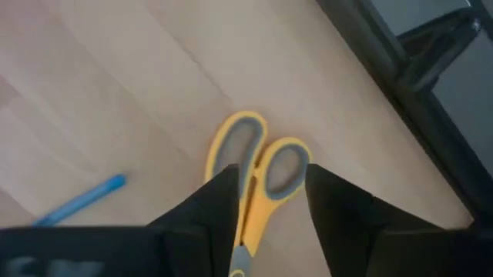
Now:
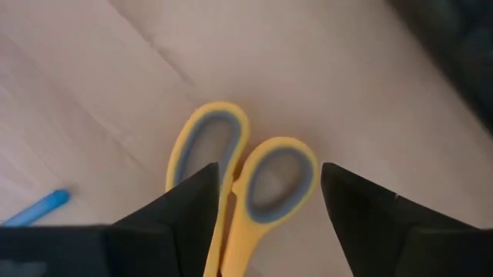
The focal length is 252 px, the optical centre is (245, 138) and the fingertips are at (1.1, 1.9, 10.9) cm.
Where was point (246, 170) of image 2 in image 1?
[264, 161]
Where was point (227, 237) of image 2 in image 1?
[248, 211]
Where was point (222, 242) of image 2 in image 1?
[245, 215]
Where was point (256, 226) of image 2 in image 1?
[269, 202]
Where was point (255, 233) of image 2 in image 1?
[269, 208]
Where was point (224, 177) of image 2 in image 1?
[248, 166]
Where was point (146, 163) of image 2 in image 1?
[190, 155]
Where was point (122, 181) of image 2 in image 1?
[170, 169]
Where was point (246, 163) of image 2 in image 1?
[263, 156]
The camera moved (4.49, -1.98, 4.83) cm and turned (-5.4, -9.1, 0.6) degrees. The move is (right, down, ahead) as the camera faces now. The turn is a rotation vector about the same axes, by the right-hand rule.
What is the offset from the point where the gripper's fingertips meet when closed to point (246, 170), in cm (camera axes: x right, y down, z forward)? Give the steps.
Match in image 1: (264, 161)
Lens distortion: small
Without the rotation = (264, 161) rotated by (5.4, 9.1, -0.6) degrees = (305, 137)
Shift in x = 305 - 246 = 59 px
Pixels from centre = 305 - 245 = 60 px
Depth = (focal length * move right - pixels from centre * move ahead) / shift = (252 * 4.49 - 60 * 4.83) / 59 = (1131.48 - 289.8) / 59 = 841.68 / 59 = 14.3 cm
Right of the camera = (x - centre x) * depth / focal length = (246 - 245) * 14.3 / 252 = 0.1 cm
Down from the camera = (y - centre y) * depth / focal length = (170 - 138) * 14.3 / 252 = 1.8 cm
From the fingertips = (right, down, depth) - fingertips = (0.1, 1.8, 14.3) - (1.1, 1.9, 10.9) = (-1.0, -0.1, 3.4) cm
Between the fingers? no
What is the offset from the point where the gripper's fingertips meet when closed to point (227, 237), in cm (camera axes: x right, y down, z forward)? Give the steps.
Match in image 1: (248, 211)
Lens distortion: small
Without the rotation = (248, 211) rotated by (5.4, 9.1, -0.6) degrees = (289, 186)
Shift in x = 289 - 227 = 62 px
Pixels from centre = 289 - 245 = 44 px
Depth = (focal length * move right - pixels from centre * move ahead) / shift = (252 * 4.49 - 44 * 4.83) / 62 = (1131.48 - 212.52) / 62 = 918.96 / 62 = 14.8 cm
Right of the camera = (x - centre x) * depth / focal length = (227 - 245) * 14.8 / 252 = -1.1 cm
Down from the camera = (y - centre y) * depth / focal length = (237 - 138) * 14.8 / 252 = 5.8 cm
From the fingertips = (right, down, depth) - fingertips = (-1.1, 5.8, 14.8) - (1.1, 1.9, 10.9) = (-2.2, 3.9, 3.9) cm
Between the fingers? no
